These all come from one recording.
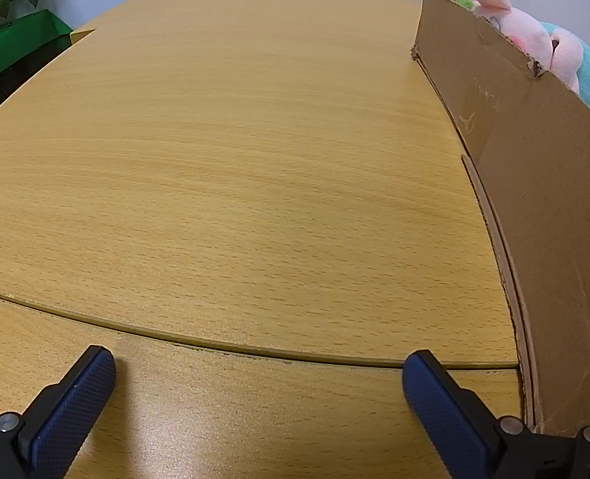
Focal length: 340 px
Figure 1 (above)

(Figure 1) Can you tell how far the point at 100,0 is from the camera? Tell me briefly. I'd say 66.8 cm.
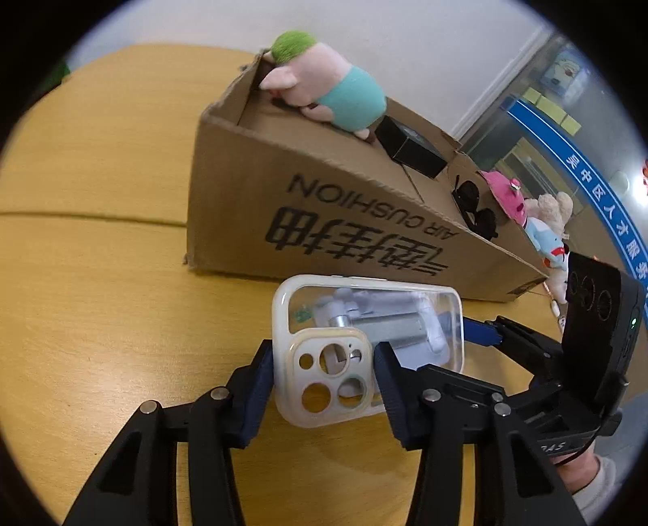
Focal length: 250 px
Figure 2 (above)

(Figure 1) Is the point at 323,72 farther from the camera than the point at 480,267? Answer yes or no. Yes
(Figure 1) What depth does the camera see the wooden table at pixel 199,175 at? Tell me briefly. Its depth is about 17.9 cm.
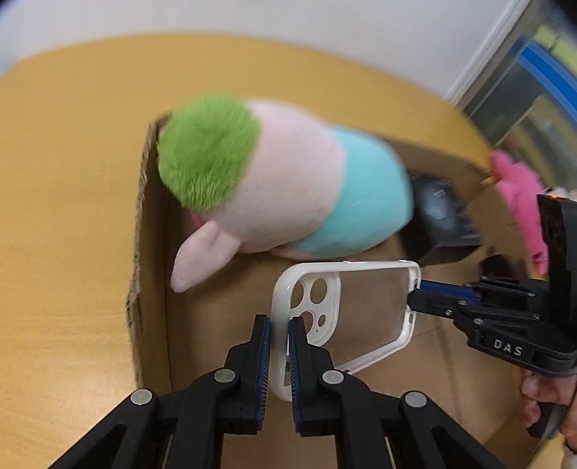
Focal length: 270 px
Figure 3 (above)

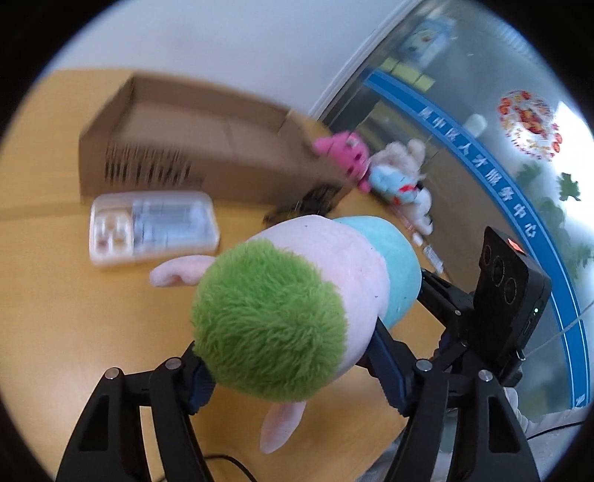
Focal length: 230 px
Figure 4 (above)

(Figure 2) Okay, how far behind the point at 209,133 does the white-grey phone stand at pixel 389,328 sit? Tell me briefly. Estimated 6.4 cm.
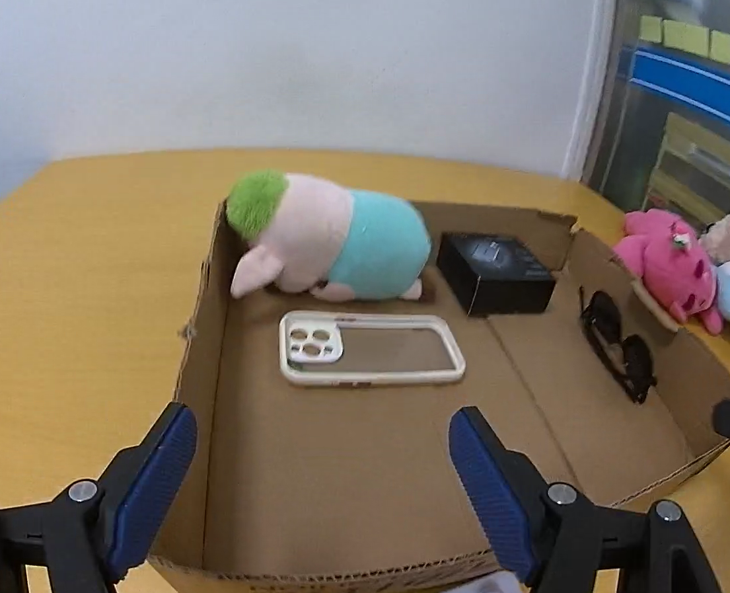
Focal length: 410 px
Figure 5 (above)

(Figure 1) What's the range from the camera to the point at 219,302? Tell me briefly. I'd estimate 13.5 cm.
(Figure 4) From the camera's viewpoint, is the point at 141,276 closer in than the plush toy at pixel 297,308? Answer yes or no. No
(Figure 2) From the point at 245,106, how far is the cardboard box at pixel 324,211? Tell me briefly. Approximately 26.3 cm.
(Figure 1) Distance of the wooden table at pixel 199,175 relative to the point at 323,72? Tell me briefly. Just about 16.3 cm.
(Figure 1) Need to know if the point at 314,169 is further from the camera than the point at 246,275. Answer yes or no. Yes
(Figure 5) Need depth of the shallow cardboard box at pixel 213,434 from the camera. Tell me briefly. 25.1 cm, roughly.
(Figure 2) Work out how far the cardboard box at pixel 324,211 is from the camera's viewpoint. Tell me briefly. That's 10.2 cm.
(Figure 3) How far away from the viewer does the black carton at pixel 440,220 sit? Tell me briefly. Roughly 24.9 cm from the viewpoint.
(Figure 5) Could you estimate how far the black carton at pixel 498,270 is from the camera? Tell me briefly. Looks like 39.9 cm.
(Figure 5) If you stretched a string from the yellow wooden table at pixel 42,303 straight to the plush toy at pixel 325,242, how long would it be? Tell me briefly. It comes to 29.6 cm.
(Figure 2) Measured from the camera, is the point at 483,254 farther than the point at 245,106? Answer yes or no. No
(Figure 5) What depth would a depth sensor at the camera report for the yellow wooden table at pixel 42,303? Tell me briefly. 31.5 cm.
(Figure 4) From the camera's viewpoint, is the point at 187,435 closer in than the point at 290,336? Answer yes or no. Yes
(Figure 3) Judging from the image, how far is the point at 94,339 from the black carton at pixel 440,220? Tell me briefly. It comes to 32.3 cm.
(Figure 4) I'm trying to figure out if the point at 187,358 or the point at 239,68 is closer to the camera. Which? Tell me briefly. That would be the point at 187,358.
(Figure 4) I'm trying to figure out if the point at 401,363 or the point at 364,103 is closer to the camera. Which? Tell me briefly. The point at 401,363 is closest.
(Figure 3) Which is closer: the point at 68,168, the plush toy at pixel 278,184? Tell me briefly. The plush toy at pixel 278,184.
